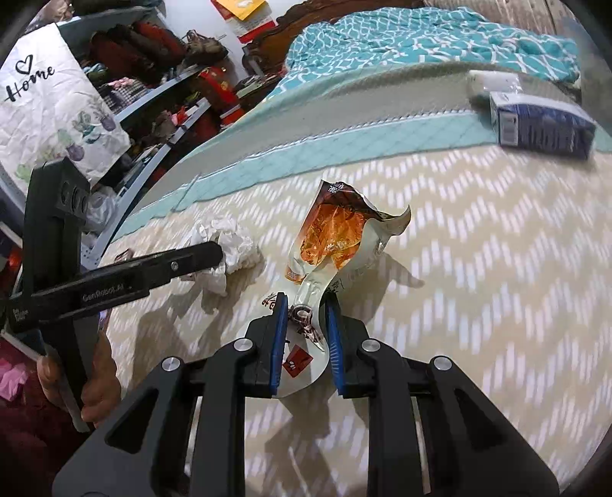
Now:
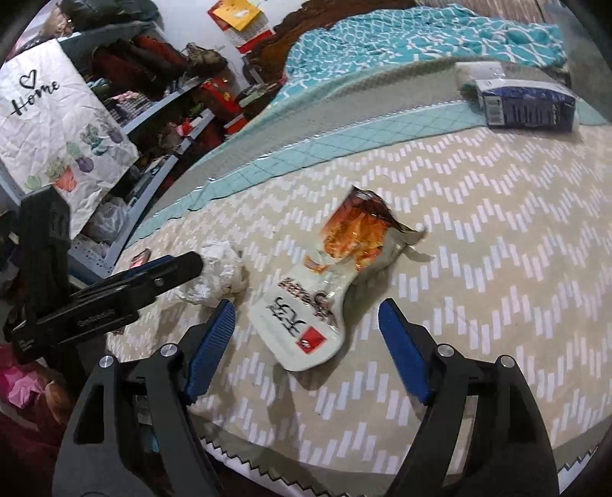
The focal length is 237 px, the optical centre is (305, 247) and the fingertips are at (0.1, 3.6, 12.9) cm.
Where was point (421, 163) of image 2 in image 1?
[423, 184]
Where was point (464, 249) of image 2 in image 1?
[462, 295]
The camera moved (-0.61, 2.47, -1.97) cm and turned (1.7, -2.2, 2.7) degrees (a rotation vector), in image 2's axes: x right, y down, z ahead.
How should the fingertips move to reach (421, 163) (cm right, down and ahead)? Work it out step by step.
Same point in image 1: (423, 184)
Lens distortion: too large to triangulate
Estimated depth: about 18.2 cm
Right of the camera: about 10.3 cm
Down from the camera: about -7.4 cm
From the fingertips = (right, down, depth) - fingertips = (10.3, -7.4, 18.2) - (0.1, 3.6, 12.9) = (10.2, -11.0, 5.3) cm
If I closed now, would that point be between the fingertips? no
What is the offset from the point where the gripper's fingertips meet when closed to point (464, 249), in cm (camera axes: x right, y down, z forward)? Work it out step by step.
Same point in image 1: (462, 295)
Lens distortion: too large to triangulate
Estimated depth: about 12.2 cm
Right of the camera: about 9.7 cm
Down from the camera: about 0.1 cm
From the fingertips = (right, down, depth) - fingertips = (9.7, 0.1, 12.2) - (0.1, 3.6, 12.9) = (9.6, -3.5, -0.7) cm
If I closed now, would that point be between the fingertips? no
